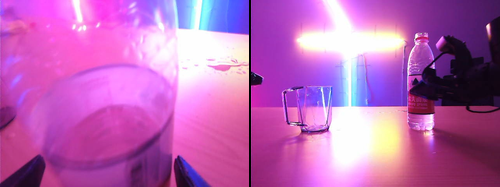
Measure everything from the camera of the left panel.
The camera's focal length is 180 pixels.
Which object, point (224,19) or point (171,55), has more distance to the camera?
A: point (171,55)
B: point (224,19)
B

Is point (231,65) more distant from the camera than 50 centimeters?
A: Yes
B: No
B

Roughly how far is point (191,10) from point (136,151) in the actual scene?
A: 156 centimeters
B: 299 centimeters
A

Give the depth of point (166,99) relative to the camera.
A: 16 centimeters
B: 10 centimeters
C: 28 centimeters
C

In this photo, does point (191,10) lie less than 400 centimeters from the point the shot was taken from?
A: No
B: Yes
B

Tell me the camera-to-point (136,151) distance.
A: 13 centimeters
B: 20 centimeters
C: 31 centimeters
B

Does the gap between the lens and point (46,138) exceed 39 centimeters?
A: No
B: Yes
A

